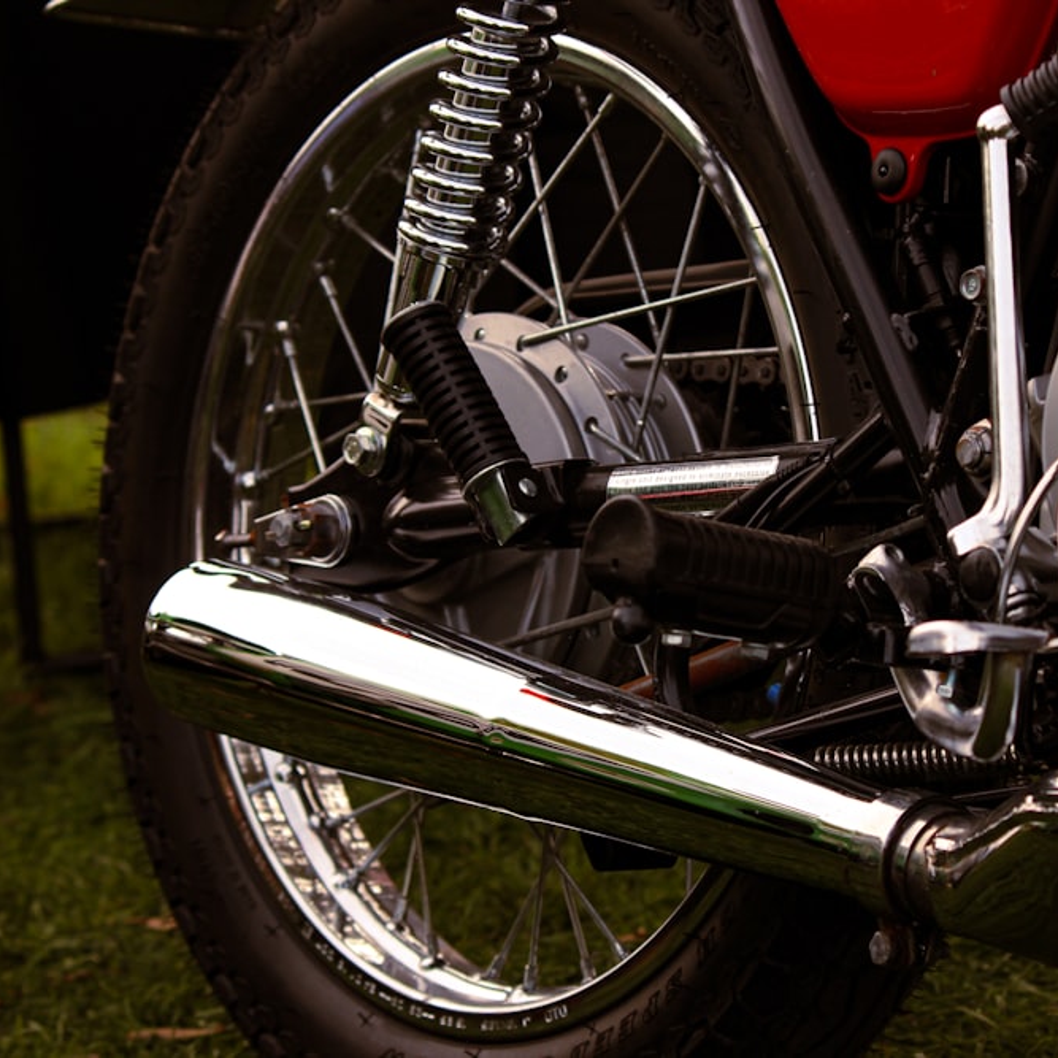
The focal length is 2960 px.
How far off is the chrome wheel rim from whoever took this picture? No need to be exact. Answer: 159 centimetres.
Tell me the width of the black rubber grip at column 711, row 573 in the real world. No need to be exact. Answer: 4 centimetres.
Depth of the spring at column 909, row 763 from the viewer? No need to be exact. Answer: 122 centimetres.
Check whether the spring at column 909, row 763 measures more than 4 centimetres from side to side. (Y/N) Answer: N.
